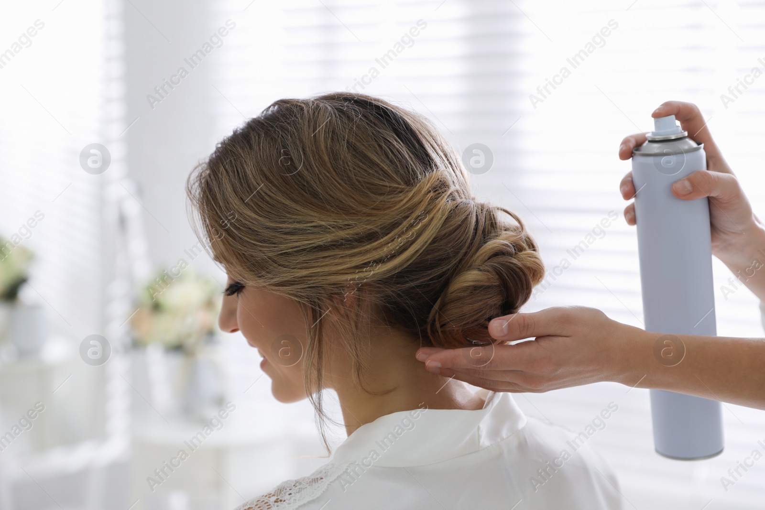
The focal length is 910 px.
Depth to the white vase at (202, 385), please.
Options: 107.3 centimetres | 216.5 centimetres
216.5 centimetres
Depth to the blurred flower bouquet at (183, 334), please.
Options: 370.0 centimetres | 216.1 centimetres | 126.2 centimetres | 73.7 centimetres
216.1 centimetres
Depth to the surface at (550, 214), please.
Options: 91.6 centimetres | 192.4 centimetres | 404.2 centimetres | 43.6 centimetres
192.4 centimetres
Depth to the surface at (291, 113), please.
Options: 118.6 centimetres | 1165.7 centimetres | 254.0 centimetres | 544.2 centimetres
118.6 centimetres
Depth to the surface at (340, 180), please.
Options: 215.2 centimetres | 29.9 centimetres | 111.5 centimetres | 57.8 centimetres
111.5 centimetres
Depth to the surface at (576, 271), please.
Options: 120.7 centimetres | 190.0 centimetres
190.0 centimetres
